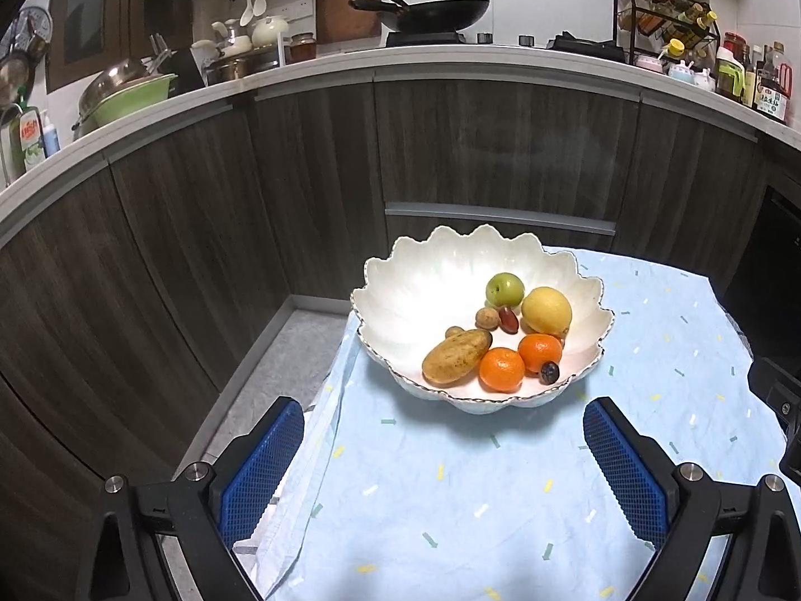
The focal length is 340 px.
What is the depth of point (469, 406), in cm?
27.1
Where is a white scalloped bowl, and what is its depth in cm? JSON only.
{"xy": [427, 289], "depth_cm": 45.1}
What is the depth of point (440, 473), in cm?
27.6
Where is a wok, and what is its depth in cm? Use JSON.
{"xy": [439, 16], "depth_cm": 67.8}
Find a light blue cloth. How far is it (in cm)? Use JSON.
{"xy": [439, 526], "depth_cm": 23.6}
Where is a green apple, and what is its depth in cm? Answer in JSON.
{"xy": [504, 289], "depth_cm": 40.4}
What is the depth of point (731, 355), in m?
0.351
